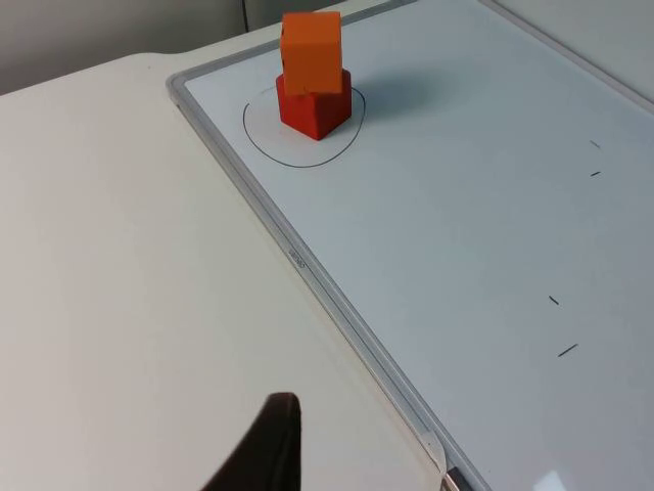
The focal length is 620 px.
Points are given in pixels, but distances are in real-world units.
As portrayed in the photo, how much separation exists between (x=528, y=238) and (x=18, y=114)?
0.517 m

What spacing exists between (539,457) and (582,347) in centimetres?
9.1

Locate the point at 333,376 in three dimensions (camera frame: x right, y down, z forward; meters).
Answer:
(0.002, 0.083, 0.432)

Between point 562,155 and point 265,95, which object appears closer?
point 562,155

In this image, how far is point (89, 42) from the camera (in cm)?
73.6

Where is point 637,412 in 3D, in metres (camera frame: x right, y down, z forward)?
(0.195, 0.099, 0.403)

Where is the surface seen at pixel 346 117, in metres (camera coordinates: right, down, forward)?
(0.016, -0.136, 0.608)

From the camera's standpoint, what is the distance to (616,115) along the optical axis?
602 millimetres

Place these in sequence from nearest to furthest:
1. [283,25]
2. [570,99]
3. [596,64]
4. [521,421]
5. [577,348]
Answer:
[521,421] < [577,348] < [283,25] < [570,99] < [596,64]

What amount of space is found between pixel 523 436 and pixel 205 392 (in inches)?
8.25

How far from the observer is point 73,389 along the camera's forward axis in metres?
0.435

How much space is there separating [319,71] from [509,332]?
0.267 metres

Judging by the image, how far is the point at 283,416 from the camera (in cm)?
10.1

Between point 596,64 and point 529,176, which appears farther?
point 596,64

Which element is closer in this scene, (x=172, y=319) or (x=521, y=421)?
(x=521, y=421)

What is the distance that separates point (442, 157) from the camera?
571mm

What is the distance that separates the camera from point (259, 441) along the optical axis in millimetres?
92

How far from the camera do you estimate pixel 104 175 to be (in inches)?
22.84

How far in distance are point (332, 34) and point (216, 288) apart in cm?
23.1

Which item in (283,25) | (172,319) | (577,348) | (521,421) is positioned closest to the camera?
(521,421)

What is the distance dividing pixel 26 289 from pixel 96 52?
1.212 ft

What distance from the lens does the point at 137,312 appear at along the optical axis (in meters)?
0.475

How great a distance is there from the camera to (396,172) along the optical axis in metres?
0.560
